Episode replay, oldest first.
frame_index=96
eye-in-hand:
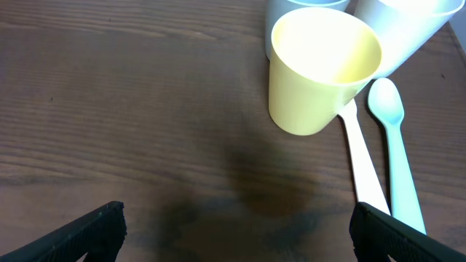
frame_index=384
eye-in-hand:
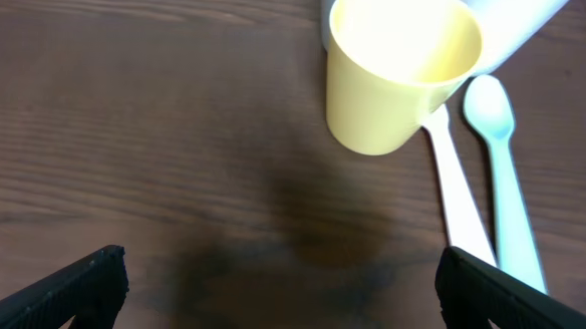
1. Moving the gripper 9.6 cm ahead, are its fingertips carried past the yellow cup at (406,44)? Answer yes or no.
No.
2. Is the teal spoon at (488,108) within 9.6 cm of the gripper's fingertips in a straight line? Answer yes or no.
No.
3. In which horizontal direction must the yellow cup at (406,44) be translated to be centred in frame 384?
Left.
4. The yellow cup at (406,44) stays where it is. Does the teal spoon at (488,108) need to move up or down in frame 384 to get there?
Up.
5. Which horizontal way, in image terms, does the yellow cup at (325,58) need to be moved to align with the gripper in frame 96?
Left.
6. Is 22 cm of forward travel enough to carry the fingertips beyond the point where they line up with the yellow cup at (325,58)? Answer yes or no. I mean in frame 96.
Yes.
